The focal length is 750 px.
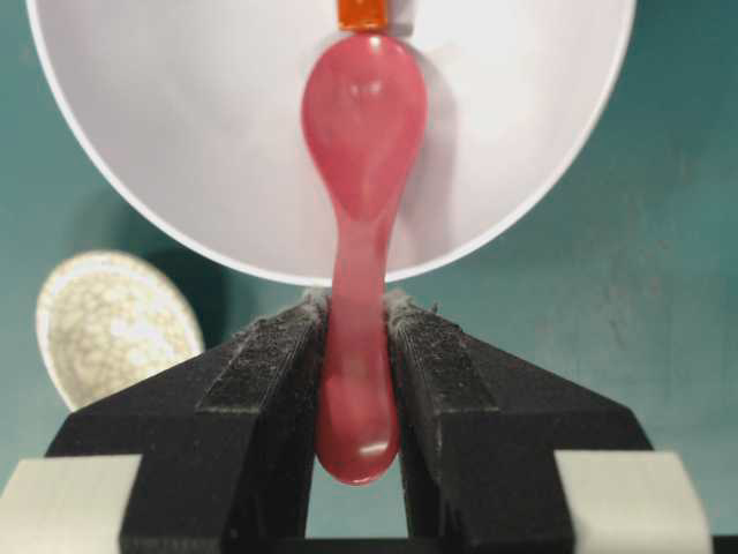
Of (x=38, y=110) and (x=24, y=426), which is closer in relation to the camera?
(x=38, y=110)

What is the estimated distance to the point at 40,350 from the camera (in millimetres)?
280

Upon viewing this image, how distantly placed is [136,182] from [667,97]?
0.553 ft

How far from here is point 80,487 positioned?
7.6cm

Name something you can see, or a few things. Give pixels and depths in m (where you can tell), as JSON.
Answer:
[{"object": "bowl", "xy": [174, 137], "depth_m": 0.224}, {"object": "spoon", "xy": [361, 161]}, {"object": "block", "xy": [363, 15]}]

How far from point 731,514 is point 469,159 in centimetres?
17.7

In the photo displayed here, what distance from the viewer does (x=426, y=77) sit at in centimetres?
23.7

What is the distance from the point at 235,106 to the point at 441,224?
3.19 inches

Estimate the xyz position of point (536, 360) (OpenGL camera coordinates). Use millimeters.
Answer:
(64, -27, -277)

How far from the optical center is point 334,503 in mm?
307

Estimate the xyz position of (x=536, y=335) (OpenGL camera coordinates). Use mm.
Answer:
(63, -17, -274)

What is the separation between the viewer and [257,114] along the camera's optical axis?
243mm

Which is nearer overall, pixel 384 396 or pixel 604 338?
pixel 384 396

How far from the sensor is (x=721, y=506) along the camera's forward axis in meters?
0.284

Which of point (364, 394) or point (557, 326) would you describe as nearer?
point (364, 394)

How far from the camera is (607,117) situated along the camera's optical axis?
24.8 centimetres

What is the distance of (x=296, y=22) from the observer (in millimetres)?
241

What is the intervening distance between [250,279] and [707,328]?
166 mm
